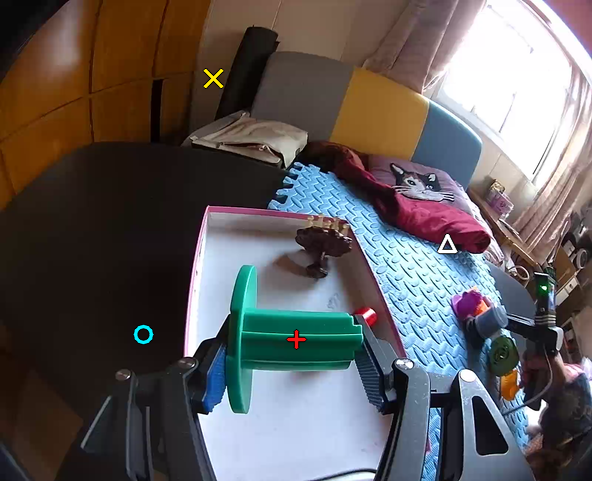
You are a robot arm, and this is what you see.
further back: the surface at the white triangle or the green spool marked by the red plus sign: The surface at the white triangle
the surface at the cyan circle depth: 17.3 centimeters
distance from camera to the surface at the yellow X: 95.7 centimeters
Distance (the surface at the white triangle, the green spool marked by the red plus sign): 46.8 centimeters
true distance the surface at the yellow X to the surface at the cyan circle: 141.5 centimeters
